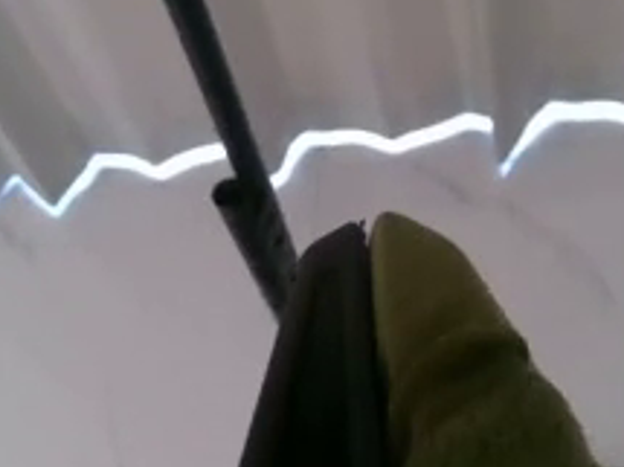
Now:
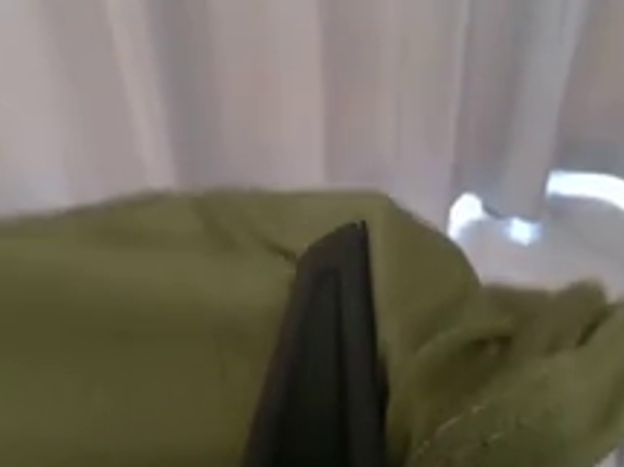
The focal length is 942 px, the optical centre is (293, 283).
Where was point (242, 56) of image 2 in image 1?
out of view
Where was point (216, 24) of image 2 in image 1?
out of view
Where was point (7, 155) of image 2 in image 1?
[312, 36]
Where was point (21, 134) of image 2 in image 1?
[328, 14]
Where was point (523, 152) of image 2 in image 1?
out of view
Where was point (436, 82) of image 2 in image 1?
out of view
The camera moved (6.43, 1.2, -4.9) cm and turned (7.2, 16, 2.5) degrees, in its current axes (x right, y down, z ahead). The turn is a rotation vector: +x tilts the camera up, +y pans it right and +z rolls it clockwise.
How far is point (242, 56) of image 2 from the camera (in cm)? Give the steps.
In image 1: out of view, so can't triangulate
Depth by eye ≈ 139.8 cm
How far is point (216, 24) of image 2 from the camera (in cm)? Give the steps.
In image 1: out of view, so can't triangulate
Depth by eye ≈ 134.7 cm
